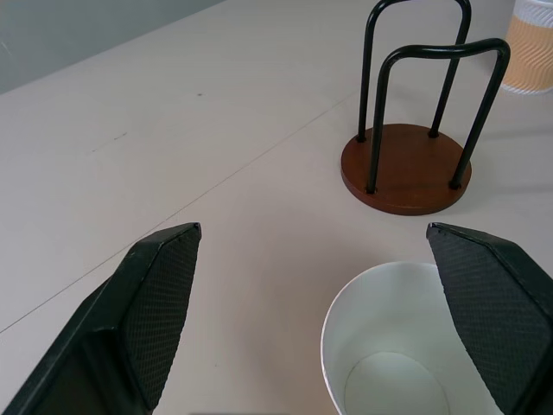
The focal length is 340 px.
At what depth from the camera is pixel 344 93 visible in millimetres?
380

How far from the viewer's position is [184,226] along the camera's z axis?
99mm

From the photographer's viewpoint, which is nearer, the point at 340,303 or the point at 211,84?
the point at 340,303

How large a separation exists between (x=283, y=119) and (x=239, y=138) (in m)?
0.053

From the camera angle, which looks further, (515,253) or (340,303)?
(340,303)

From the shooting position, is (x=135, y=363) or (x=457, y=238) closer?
(x=135, y=363)

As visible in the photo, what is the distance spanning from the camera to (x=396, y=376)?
0.193 m

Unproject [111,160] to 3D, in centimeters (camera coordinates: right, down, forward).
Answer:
(-17.9, -5.3, 36.3)

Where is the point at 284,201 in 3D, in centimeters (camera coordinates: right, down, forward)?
(0.6, -0.7, 29.0)

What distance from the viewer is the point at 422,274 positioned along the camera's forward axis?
13.7 centimetres

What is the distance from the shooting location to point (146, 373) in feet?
0.220

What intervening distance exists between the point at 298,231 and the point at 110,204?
18.4 centimetres

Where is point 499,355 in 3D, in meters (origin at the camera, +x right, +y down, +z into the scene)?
(0.047, 0.031, 0.071)

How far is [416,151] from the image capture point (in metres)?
0.295

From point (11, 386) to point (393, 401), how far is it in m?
0.245

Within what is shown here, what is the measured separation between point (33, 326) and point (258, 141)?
248 millimetres

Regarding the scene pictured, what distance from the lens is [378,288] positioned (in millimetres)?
147

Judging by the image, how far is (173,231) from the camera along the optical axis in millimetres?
91

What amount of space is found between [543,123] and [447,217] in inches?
6.13

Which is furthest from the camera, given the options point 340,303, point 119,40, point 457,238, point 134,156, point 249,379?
point 119,40

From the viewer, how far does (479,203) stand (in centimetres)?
26.0

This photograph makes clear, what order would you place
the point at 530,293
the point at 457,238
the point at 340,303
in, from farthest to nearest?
the point at 340,303
the point at 457,238
the point at 530,293

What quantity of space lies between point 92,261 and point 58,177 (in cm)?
13.8
